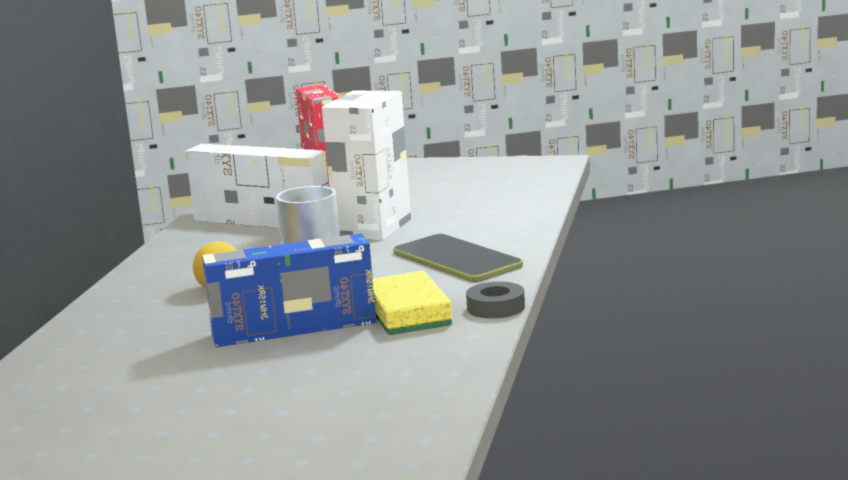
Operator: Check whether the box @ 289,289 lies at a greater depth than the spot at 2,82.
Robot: no
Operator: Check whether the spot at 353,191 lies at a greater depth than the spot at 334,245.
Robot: yes
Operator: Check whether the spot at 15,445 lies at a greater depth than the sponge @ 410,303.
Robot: no
